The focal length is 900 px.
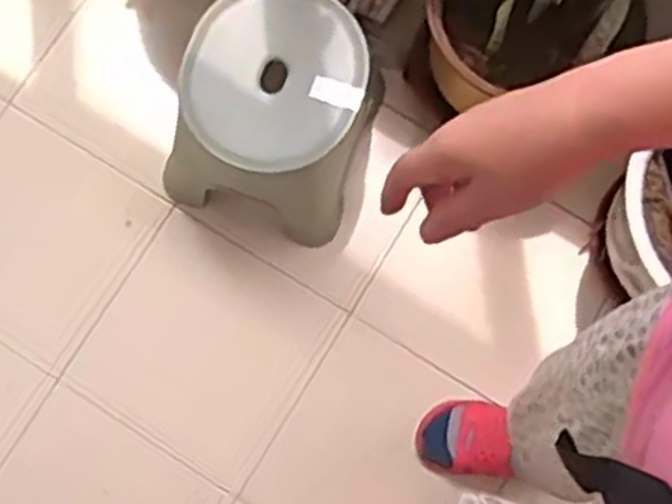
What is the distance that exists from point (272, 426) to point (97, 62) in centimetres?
61.7

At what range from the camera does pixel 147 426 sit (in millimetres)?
1228

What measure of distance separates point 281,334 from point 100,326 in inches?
10.17

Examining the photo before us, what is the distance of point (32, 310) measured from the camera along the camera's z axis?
1.262 m

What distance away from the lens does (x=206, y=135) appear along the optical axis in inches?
42.75

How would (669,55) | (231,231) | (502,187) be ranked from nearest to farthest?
(669,55) < (502,187) < (231,231)

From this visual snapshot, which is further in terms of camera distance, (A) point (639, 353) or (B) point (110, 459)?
(B) point (110, 459)

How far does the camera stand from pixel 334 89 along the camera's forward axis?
1.116m

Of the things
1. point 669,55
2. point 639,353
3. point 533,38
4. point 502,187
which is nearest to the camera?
point 669,55

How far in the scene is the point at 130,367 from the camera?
49.17 inches

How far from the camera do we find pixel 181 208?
1.302 meters

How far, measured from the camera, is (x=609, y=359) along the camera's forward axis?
0.622 m

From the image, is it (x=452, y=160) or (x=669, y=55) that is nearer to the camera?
(x=669, y=55)

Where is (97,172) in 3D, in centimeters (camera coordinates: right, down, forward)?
(-35.6, -11.8, 131.8)

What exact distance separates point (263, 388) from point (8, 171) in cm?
50.1

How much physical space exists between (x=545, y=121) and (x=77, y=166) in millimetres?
1016

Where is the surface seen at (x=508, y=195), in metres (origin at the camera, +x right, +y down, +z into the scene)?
(0.088, -0.029, 0.467)

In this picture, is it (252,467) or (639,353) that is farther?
(252,467)

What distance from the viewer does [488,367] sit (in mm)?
1286

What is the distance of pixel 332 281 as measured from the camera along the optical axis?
1.295 metres

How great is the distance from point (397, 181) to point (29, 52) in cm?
100.4

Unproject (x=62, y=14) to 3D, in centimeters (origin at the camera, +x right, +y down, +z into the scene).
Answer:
(-43.0, -37.4, 138.1)

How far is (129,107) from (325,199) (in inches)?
13.93
